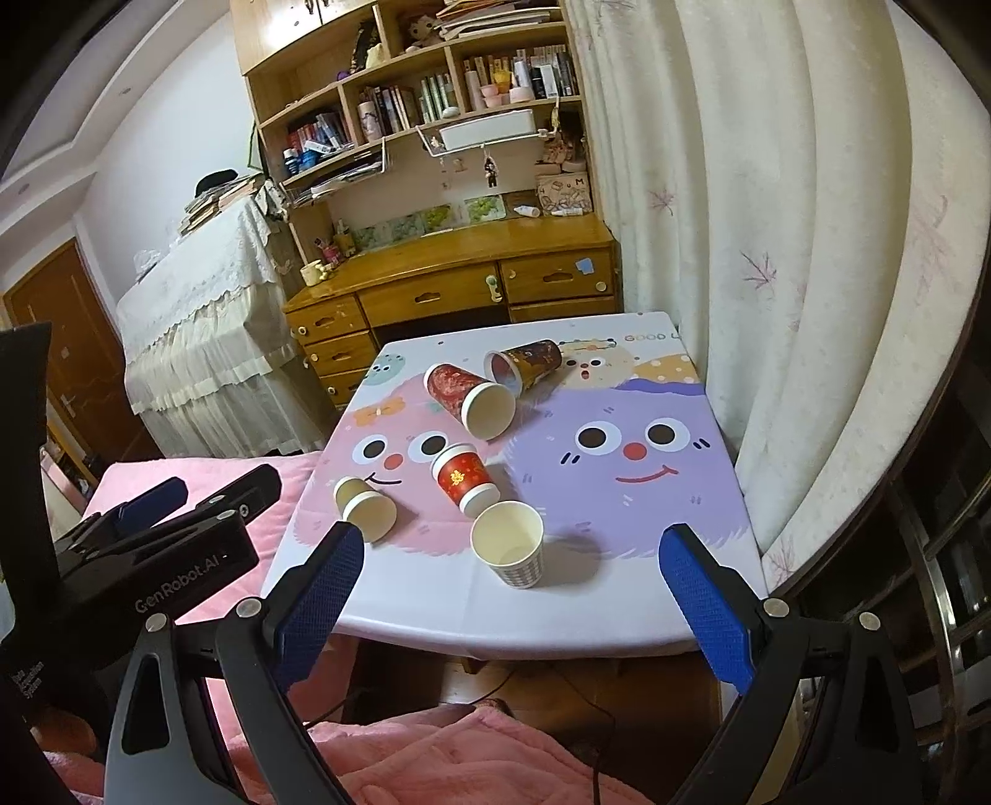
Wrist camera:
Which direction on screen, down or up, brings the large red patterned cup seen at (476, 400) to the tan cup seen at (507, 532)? Down
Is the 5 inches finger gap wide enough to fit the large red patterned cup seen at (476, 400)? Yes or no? Yes
